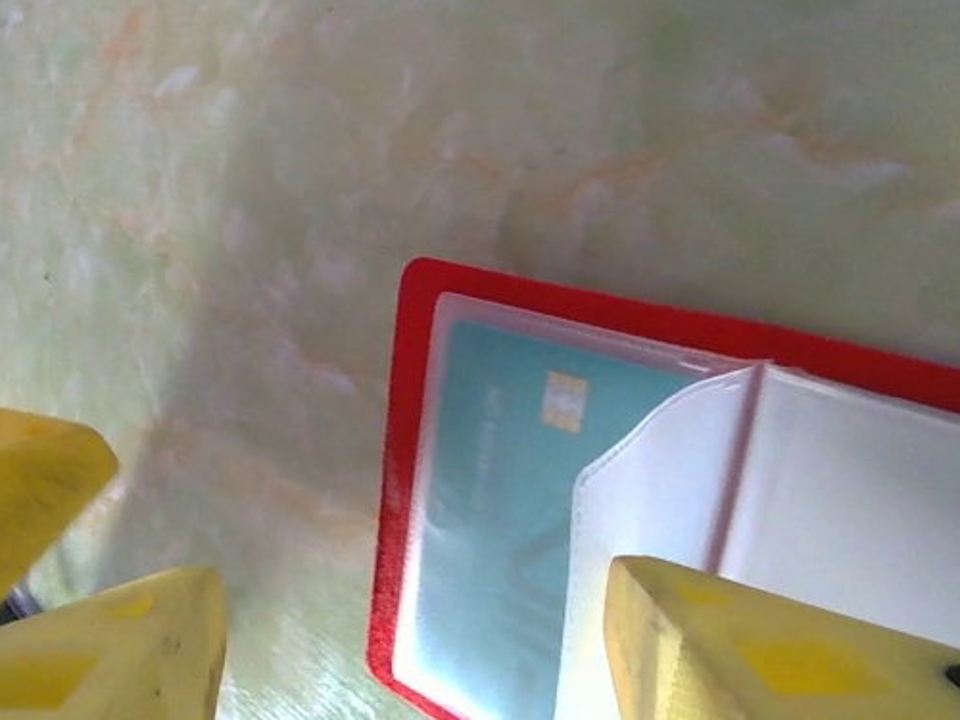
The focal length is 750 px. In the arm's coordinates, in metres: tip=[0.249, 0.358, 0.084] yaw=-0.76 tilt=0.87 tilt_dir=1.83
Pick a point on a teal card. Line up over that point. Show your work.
Teal card: at (534, 409)
Where the gripper would land: (652, 495)
Offset right in the picture ≈ -0.024 m
Offset up in the picture ≈ 0.013 m
Picture right, in the arm's axes = (cos(yaw), sin(yaw)) = (cos(-0.76), sin(-0.76)) = (0.725, -0.689)
Picture up, in the arm's axes = (-sin(yaw), cos(yaw)) = (0.689, 0.725)
Move = offset right * picture right + offset up * picture up = -0.024 * (0.725, -0.689) + 0.013 * (0.689, 0.725) = (-0.008, 0.026) m
Goal = tip + move = (0.249, 0.358) + (-0.008, 0.026) = (0.241, 0.384) m
Distance to move = sqrt((-0.008)^2 + 0.026^2) = 0.027 m
Lined up before moving (within 0.02 m)? 0.027 >= 0.02, so no
